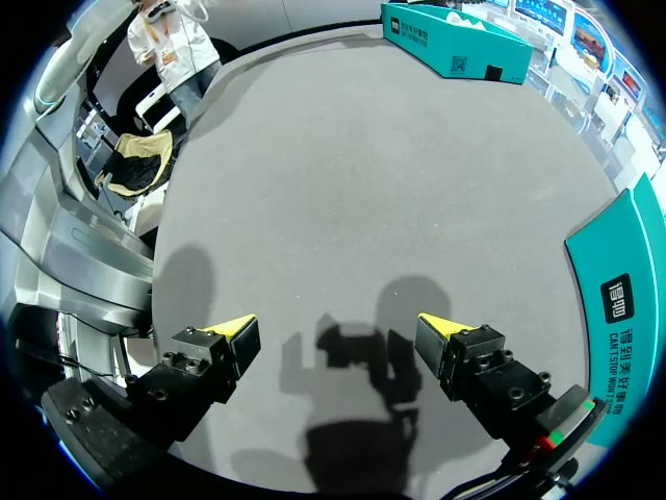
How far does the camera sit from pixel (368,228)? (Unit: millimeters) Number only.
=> 239
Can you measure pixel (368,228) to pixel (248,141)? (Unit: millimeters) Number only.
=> 271
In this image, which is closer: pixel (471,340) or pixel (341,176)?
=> pixel (471,340)
